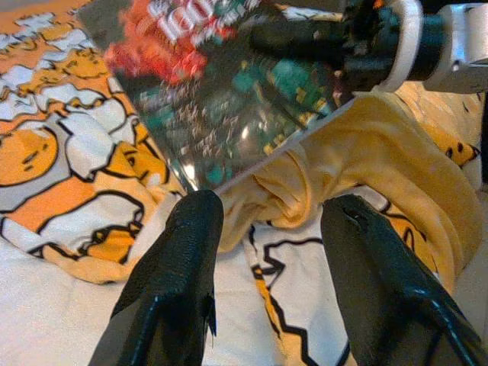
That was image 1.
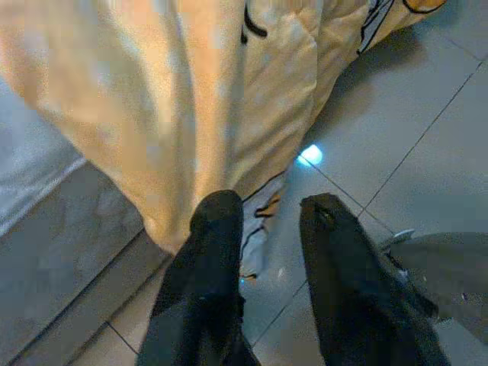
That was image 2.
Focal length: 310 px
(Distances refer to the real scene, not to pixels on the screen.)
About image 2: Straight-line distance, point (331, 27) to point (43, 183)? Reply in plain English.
My estimate is 29.5 cm.
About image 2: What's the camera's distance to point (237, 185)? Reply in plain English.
Approximately 21.5 cm.
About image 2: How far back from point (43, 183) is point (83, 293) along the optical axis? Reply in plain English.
I'd say 20.4 cm.
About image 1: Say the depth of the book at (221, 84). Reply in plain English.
Looks like 24.8 cm.
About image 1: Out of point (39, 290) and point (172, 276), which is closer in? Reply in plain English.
Point (172, 276) is the nearer one.
